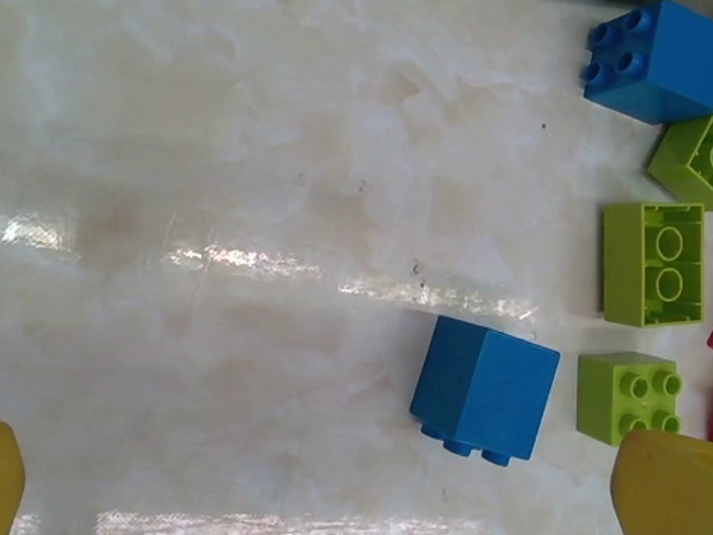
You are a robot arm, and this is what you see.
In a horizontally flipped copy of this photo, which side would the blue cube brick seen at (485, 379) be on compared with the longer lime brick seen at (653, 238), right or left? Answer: right
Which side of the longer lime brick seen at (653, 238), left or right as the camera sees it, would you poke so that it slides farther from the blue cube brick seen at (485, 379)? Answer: left
